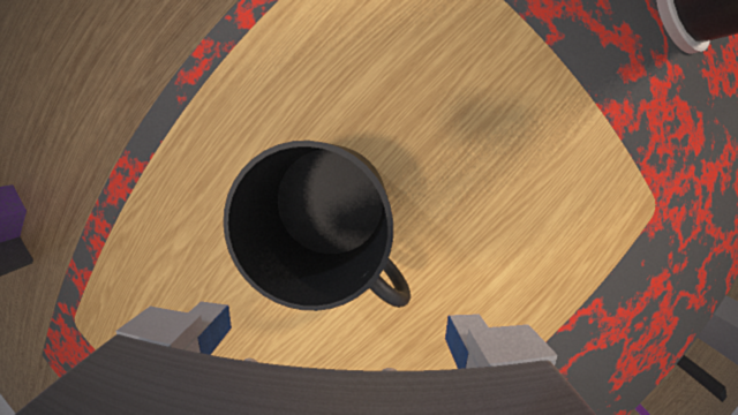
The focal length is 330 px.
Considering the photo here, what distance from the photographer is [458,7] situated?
23.7 centimetres

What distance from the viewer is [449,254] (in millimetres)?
271

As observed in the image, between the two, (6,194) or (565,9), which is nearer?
(565,9)

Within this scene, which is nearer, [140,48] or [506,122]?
[506,122]

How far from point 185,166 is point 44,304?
2245mm

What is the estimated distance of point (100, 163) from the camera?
116.8cm

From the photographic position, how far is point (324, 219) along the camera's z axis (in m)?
0.264

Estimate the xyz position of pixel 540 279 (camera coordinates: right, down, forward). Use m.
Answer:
(0.158, 0.066, 0.275)

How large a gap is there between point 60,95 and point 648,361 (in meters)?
2.247

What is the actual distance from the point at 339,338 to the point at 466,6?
31.2 centimetres

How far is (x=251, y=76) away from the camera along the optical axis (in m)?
0.250

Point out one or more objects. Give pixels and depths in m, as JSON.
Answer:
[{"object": "mug", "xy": [313, 227], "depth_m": 0.265}]

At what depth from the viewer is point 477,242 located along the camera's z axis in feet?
0.884

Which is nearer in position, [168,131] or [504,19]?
[504,19]

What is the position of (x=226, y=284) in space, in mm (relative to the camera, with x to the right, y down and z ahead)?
(-130, 70, 280)

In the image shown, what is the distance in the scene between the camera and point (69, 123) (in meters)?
1.137

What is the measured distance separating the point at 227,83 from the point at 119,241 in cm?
19.8

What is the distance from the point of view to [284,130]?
25.7 centimetres
